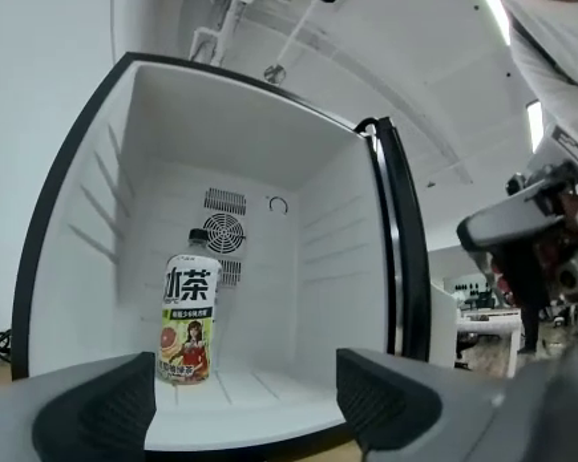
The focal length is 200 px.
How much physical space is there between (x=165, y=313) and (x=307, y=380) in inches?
11.15

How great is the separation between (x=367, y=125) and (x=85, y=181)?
408 millimetres

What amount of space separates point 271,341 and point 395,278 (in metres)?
0.254

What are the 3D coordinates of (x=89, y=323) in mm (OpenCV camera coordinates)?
(-229, 104, 146)

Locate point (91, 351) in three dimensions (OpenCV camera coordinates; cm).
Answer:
(-23.2, 14.1, 14.0)

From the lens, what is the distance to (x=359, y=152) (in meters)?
0.344

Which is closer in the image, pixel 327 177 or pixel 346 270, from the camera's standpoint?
pixel 346 270

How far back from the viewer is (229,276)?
1.167 ft

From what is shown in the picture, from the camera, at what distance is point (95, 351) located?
0.150m

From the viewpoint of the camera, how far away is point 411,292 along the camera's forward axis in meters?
0.244

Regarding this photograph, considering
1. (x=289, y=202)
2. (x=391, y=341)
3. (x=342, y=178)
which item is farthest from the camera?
(x=289, y=202)

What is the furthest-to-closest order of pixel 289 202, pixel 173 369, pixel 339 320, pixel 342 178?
1. pixel 289 202
2. pixel 342 178
3. pixel 339 320
4. pixel 173 369

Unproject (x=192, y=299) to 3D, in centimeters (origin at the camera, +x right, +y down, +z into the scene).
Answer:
(-12.3, 8.7, 22.5)

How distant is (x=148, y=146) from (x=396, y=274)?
0.443 meters

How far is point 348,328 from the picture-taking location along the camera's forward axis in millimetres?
287

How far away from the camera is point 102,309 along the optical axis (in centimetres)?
18.3

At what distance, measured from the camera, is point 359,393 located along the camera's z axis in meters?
0.061

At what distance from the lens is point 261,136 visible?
12.94 inches

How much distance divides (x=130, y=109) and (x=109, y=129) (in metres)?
0.059

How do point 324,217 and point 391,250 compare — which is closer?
point 391,250

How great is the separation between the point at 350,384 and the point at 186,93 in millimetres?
347

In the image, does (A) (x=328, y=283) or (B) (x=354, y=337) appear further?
(A) (x=328, y=283)

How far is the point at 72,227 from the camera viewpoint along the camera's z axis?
11.8 cm
